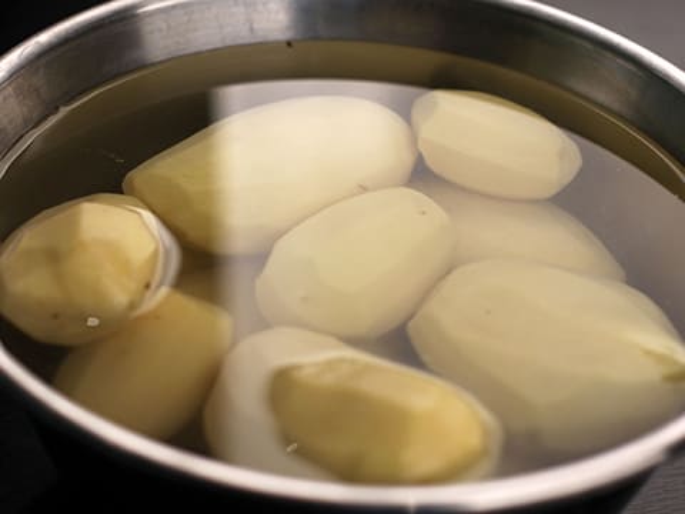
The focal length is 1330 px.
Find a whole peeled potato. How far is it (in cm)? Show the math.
Pixel: (344, 416)
Opposite edges: (213, 390), (498, 444)
Span in the image = sqrt((498 - 213)**2 + (444 - 390)**2) = 290 px
Real span ~ 9.0 cm
Depth = focal length * real span / span in the image = 1330 * 9.0 / 290 = 41.3 cm
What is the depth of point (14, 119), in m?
0.50
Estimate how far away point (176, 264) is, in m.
0.48
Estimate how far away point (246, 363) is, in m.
0.44
